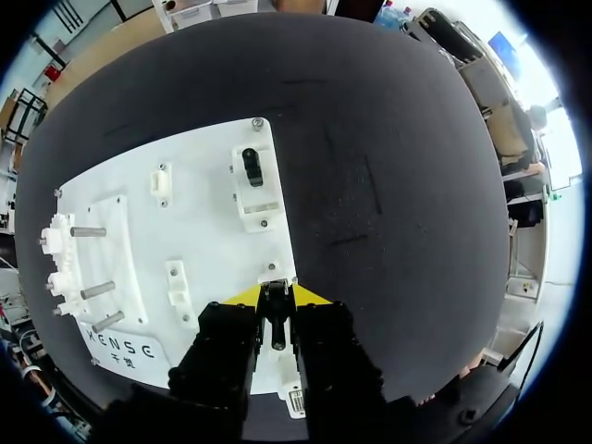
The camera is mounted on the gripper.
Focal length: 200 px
Between point (339, 290) and the small dark connector near (277, 324), the nearer to the camera turns out to be the small dark connector near (277, 324).
distance from the small dark connector near (277, 324) to the black connector near (252, 166) is roughly 8 centimetres
Measured from the camera, the black connector near (252, 166) is 10 centimetres away.
